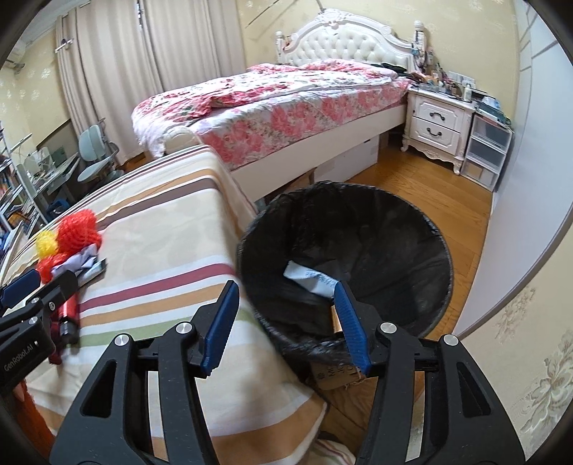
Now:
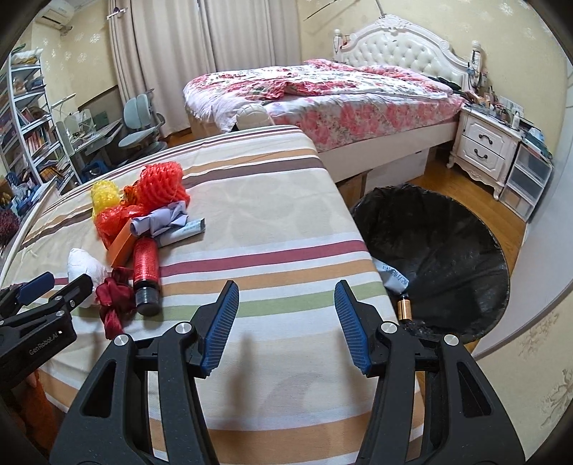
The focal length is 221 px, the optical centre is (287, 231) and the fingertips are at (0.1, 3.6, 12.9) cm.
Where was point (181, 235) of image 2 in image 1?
[90, 276]
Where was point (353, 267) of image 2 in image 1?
[208, 293]
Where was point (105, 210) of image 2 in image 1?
[42, 260]
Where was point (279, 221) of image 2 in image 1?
[156, 253]
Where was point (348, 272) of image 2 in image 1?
[199, 300]
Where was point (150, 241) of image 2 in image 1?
[71, 283]
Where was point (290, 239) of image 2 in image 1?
[160, 270]
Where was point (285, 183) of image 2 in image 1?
[172, 212]
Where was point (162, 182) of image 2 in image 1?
[71, 233]
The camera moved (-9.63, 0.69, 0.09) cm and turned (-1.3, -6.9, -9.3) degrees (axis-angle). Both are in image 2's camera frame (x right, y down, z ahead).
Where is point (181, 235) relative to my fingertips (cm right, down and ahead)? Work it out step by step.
In image 1: (90, 276)
Lens distortion: too large to triangulate
Depth ≈ 18.3 cm
Right of the camera ≈ -9.5 cm
Down from the camera ≈ 0.4 cm
From the fingertips = (right, down, depth) - fingertips = (-9.5, 0.4, 18.3) - (0.1, 3.6, 12.9) = (-9.6, -3.2, 5.4) cm
Is that point where the fingertips would close? no
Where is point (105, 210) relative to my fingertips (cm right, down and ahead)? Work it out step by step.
In image 1: (42, 260)
Lens distortion: too large to triangulate
Depth ≈ 16.9 cm
Right of the camera ≈ -18.8 cm
Down from the camera ≈ -2.1 cm
From the fingertips = (right, down, depth) - fingertips = (-18.8, -2.1, 16.9) - (0.1, 3.6, 12.9) = (-18.9, -5.7, 4.0) cm
Is that point where the fingertips would close? no
